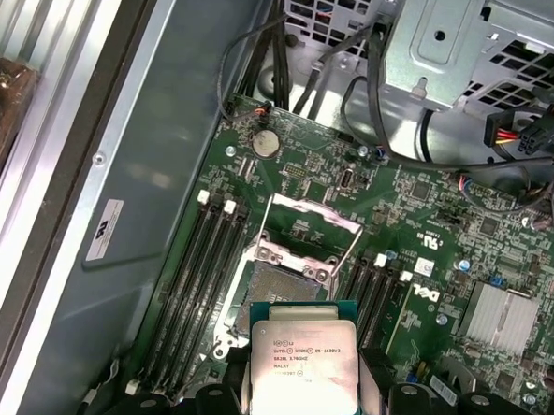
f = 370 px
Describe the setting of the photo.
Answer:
It shows the inside of an open metal computer case with a circuit board mounted in it.
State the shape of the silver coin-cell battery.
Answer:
It is a flat, round disc.
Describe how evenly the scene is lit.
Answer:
The lighting is uneven, with bright glare on some of the metal surfaces and darker areas elsewhere.
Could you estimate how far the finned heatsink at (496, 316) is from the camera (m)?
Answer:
around 0.263 m
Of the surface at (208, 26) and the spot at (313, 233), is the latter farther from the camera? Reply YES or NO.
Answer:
YES
